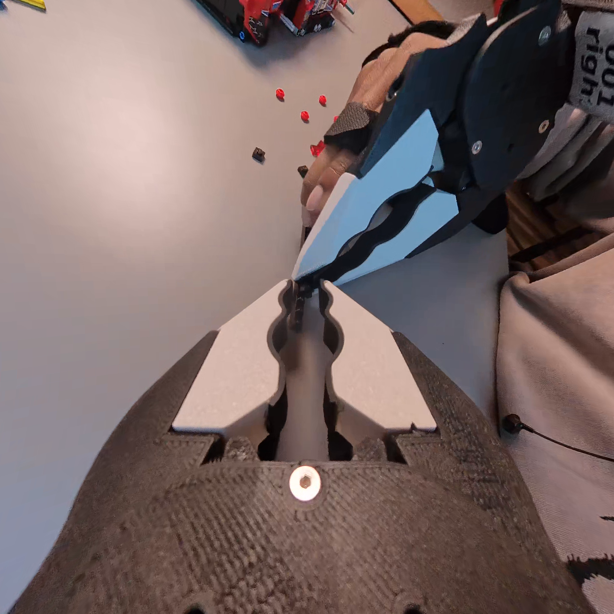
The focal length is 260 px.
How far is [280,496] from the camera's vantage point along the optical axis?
0.05 m

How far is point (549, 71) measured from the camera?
11.7 centimetres

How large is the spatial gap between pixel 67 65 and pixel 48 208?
0.326 ft

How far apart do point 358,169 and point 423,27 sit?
3.61 inches

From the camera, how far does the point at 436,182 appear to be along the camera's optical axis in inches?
6.13

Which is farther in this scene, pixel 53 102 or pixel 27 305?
pixel 53 102

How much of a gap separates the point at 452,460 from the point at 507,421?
201mm

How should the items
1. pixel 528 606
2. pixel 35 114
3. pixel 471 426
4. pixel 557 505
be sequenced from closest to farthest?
pixel 528 606, pixel 471 426, pixel 35 114, pixel 557 505

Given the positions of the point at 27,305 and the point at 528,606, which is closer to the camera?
the point at 528,606

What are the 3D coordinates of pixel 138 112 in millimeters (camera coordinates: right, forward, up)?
(-106, 162, 123)

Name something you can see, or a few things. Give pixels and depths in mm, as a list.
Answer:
- tabletop (116,199): 139 mm

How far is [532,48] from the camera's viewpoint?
0.11 metres

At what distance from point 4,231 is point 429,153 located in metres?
0.20

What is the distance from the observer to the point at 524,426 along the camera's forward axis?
0.20 m

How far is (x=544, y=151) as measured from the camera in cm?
24.5

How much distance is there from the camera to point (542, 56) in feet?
0.37

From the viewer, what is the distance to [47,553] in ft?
0.29

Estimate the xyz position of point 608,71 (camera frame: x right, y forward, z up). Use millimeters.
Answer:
(121, 104, 95)
